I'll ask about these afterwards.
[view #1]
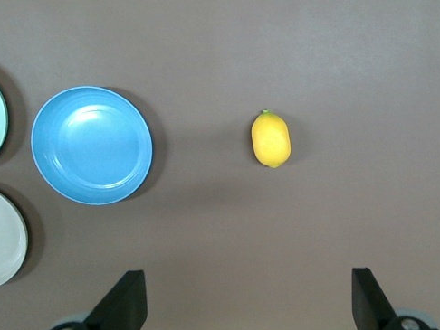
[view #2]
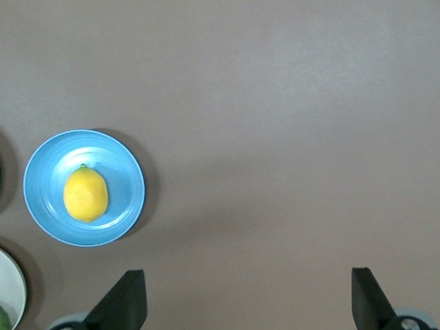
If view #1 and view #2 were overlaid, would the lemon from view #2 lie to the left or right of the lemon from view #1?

left

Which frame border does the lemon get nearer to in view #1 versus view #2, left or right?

right

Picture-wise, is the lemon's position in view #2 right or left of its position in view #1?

left

